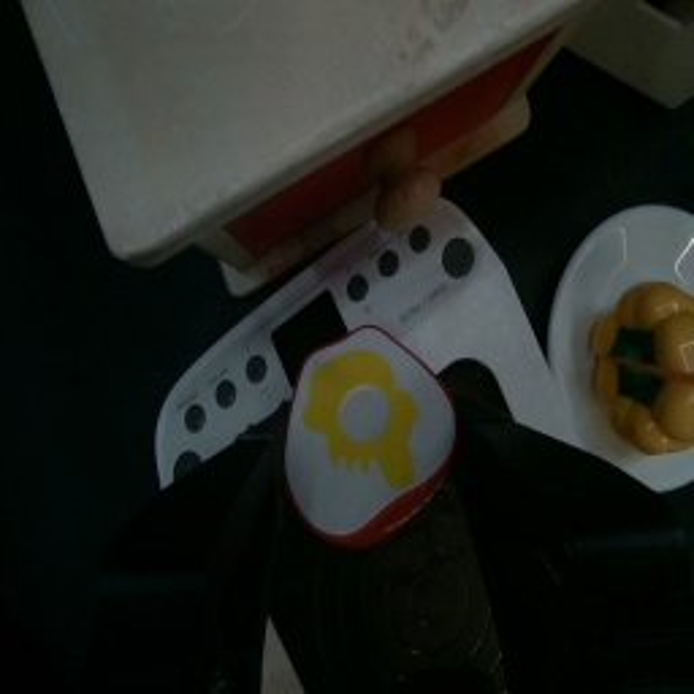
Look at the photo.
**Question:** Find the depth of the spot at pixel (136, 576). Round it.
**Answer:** Maybe 7 cm.

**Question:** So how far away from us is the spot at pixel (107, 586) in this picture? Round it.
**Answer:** Roughly 7 cm.

